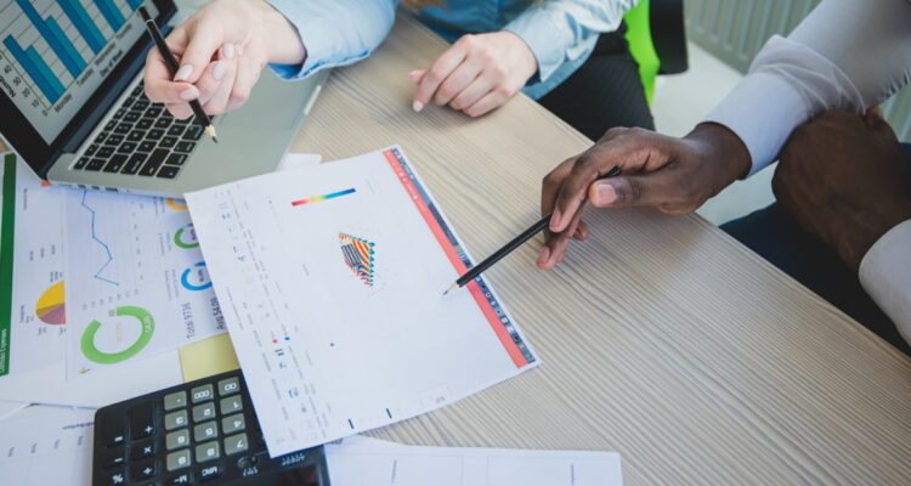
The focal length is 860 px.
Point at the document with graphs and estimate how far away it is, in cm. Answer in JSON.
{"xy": [350, 298], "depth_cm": 72.6}
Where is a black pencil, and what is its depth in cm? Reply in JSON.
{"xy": [510, 246], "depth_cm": 74.0}
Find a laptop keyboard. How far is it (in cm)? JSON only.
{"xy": [141, 141], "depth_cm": 86.5}
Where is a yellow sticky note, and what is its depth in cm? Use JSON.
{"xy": [208, 357], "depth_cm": 70.2}
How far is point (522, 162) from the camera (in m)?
0.843
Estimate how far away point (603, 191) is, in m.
0.738
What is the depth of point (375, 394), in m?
0.666
